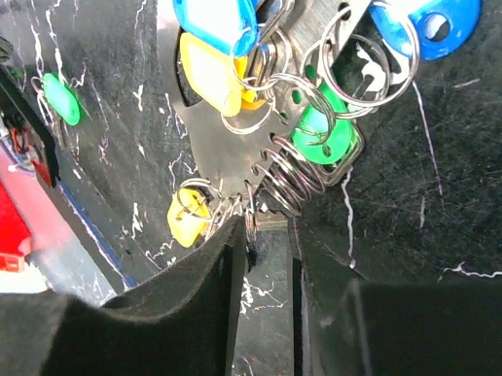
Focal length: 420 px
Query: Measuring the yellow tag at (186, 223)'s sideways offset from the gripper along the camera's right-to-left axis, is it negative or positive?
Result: positive
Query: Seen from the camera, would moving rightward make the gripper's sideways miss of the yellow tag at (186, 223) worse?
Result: yes
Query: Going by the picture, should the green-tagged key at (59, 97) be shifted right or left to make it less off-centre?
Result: right
